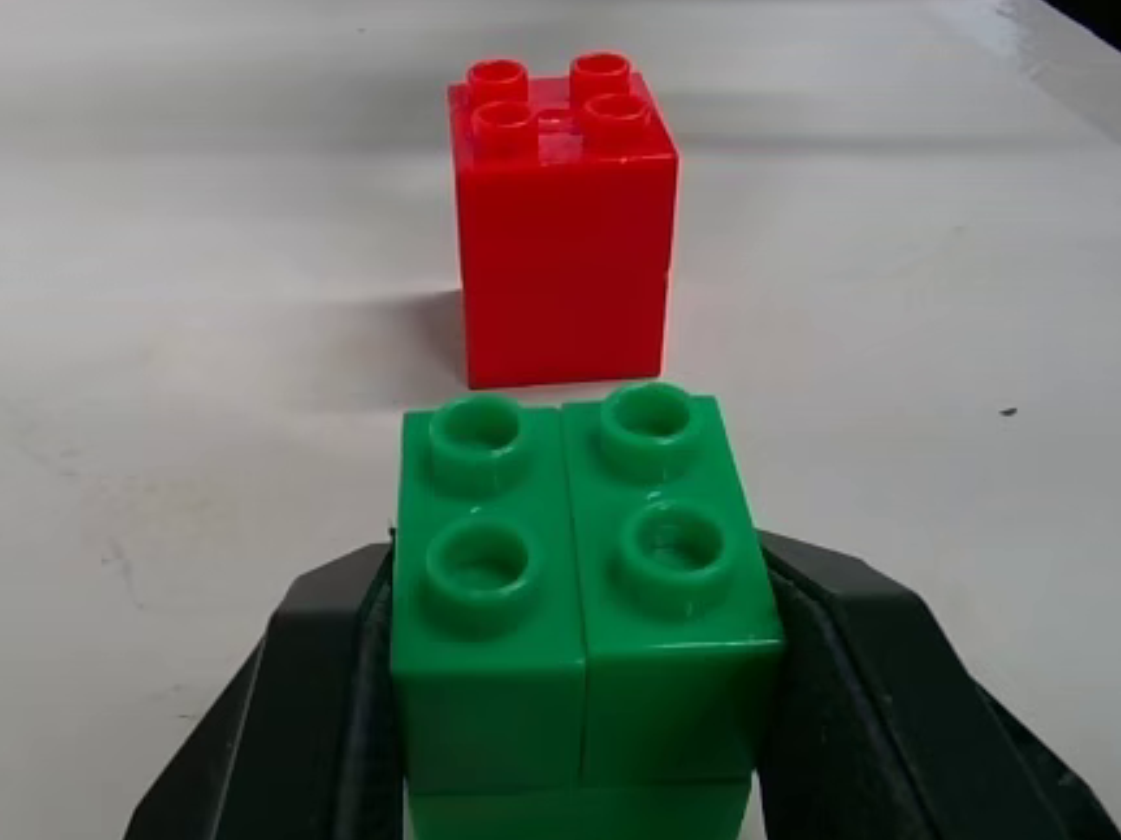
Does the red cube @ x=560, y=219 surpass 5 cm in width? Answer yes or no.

no

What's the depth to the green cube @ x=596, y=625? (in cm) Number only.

8.0

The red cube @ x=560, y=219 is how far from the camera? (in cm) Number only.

14.4

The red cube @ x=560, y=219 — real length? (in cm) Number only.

4.8

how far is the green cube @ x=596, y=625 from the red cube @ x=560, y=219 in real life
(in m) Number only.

0.081

